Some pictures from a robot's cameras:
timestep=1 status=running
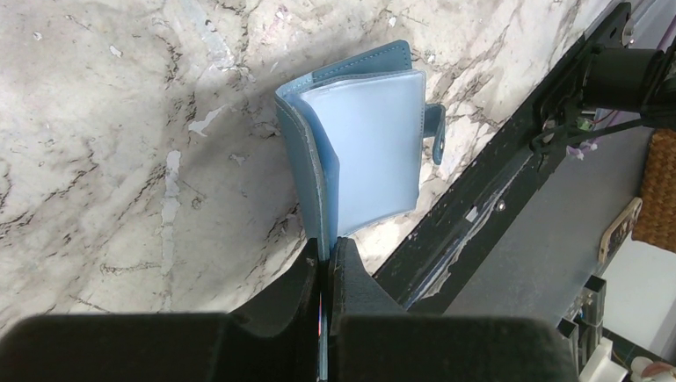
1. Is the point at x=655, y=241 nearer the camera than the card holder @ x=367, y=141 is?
No
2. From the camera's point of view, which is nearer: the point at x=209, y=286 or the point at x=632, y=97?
point at x=209, y=286
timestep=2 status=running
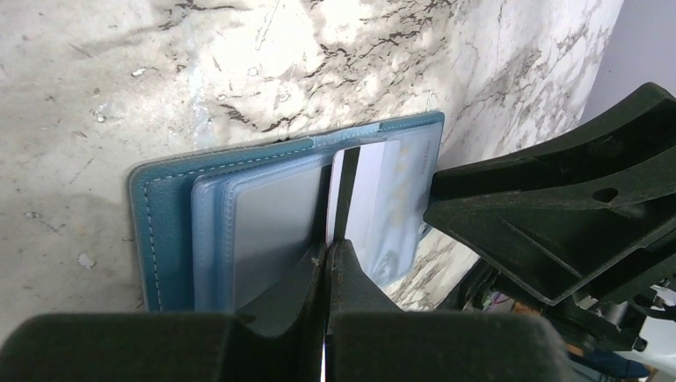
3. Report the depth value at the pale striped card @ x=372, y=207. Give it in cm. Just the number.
17.5
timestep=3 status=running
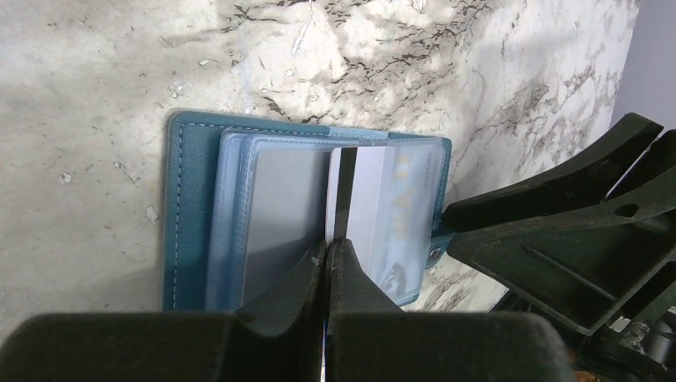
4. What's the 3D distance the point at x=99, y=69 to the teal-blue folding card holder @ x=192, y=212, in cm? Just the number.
4.5
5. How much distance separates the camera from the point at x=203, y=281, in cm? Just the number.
12.8
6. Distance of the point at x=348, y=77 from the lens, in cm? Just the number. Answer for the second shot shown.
13.9
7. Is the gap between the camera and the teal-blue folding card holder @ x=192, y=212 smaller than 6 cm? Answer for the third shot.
No
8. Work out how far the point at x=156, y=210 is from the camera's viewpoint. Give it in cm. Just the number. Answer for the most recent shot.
11.4
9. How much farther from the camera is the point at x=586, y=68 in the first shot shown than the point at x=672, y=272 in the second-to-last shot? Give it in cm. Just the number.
22.2
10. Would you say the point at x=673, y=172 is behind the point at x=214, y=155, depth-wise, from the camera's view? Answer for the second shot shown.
Yes
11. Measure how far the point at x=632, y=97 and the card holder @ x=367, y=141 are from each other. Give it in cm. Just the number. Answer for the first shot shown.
33.2
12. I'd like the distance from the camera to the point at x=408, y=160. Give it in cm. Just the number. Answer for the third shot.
18.9
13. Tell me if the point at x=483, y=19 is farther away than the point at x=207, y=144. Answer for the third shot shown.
Yes
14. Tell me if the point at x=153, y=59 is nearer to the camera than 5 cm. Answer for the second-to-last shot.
No
